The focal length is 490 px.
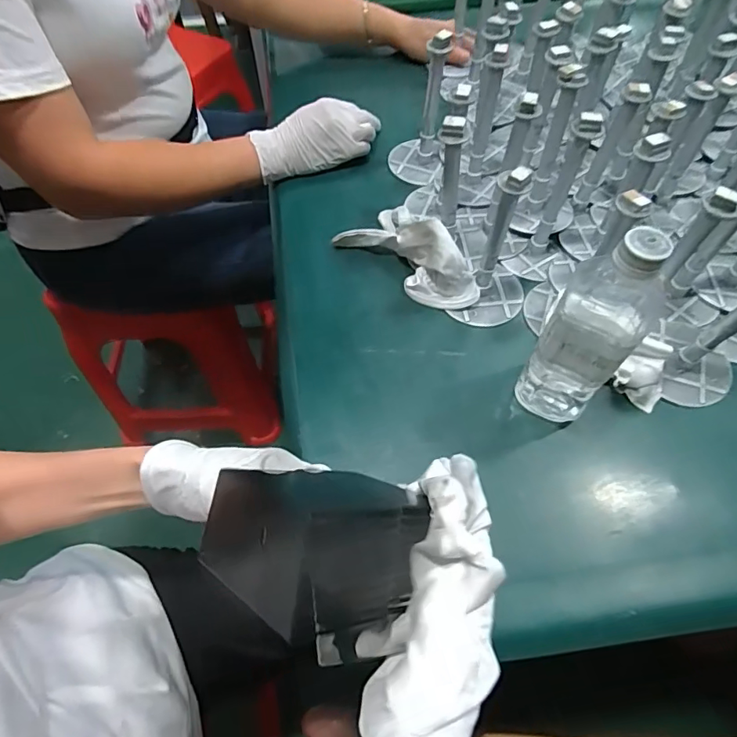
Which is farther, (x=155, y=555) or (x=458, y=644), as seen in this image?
(x=155, y=555)

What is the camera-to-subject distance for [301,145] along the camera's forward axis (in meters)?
0.641

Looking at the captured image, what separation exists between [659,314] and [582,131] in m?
0.206

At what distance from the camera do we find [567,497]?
43.6 cm

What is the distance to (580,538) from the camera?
1.375ft

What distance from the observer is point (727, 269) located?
56.1 centimetres

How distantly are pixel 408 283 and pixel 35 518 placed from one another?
0.405 meters

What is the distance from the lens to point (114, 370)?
1064 mm

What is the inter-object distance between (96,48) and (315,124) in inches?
9.86

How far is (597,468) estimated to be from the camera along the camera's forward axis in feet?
1.475

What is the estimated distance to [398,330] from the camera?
52.9 cm

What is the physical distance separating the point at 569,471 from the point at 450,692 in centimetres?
28.0

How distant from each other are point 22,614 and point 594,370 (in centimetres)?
49.0

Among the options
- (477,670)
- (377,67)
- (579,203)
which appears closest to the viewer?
(477,670)

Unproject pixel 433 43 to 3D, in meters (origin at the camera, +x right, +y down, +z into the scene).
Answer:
(0.070, -0.353, 0.547)

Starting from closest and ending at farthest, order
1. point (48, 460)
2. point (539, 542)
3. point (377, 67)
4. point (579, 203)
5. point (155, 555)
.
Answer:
point (48, 460), point (539, 542), point (155, 555), point (579, 203), point (377, 67)

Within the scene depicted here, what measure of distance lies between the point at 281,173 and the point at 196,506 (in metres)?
0.487

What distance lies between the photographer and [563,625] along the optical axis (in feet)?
1.269

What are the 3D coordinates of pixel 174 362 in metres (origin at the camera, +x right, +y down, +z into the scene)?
(-0.618, -0.020, 1.546)

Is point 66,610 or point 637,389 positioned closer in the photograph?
point 66,610

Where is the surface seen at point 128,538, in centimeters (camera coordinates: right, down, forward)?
(-27.5, 19.4, 54.8)

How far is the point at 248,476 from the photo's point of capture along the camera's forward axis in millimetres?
278

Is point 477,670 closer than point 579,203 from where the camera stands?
Yes
